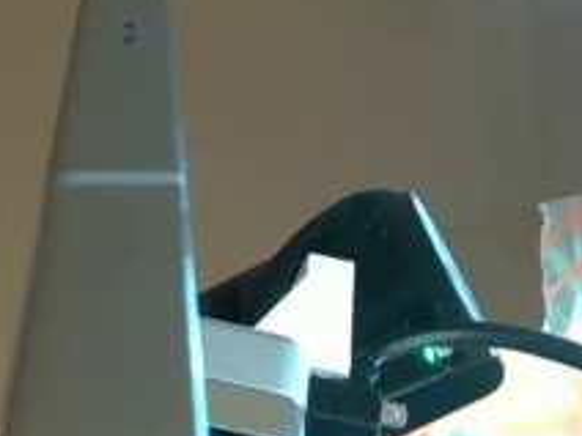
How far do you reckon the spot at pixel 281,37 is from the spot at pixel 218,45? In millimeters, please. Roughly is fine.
Approximately 63 millimetres.
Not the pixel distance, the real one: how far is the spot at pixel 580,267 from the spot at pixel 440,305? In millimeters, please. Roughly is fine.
Approximately 2831 millimetres.
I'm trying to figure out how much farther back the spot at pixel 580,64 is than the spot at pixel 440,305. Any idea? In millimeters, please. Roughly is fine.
Approximately 687 millimetres.
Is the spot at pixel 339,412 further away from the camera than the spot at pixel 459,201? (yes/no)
No.
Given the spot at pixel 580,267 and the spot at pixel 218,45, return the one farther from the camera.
The spot at pixel 580,267.
